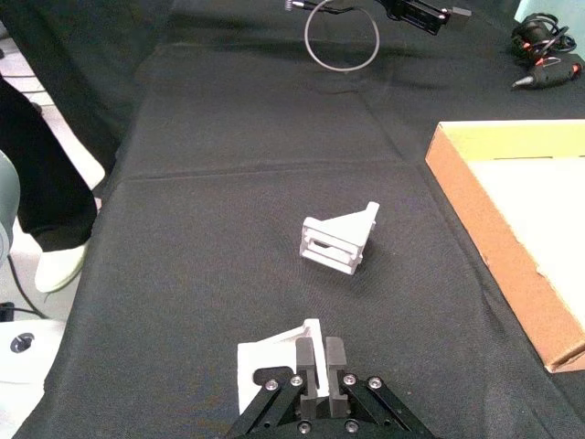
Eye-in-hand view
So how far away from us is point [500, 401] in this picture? 192mm
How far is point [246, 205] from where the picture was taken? 282mm
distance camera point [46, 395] 184mm
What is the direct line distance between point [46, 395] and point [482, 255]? 280mm
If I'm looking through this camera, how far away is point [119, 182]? 292mm
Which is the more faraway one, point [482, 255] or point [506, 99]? point [506, 99]
